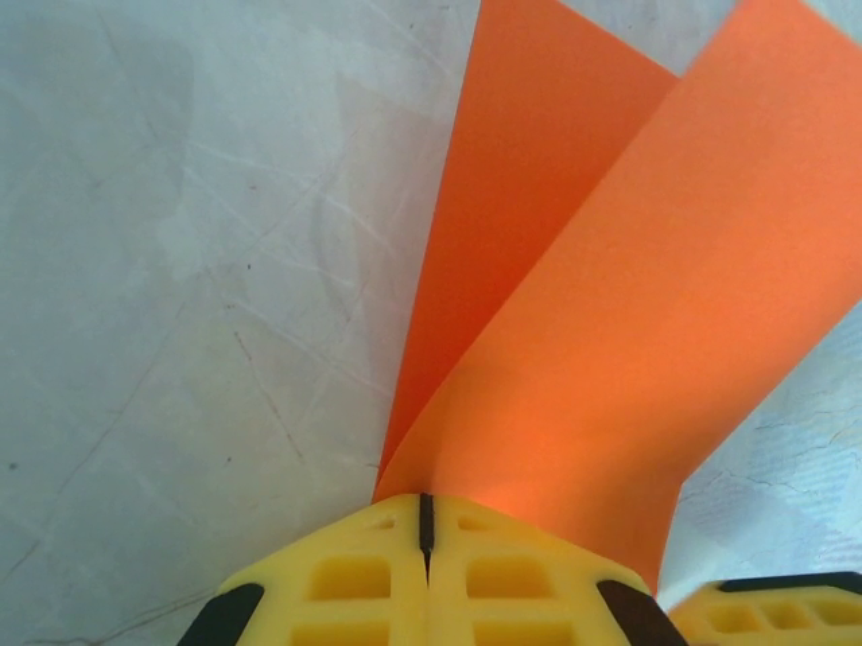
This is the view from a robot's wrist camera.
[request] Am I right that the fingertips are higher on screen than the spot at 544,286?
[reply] No.
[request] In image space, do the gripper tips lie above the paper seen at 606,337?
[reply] No.
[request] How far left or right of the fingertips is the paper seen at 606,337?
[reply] 36 mm right.
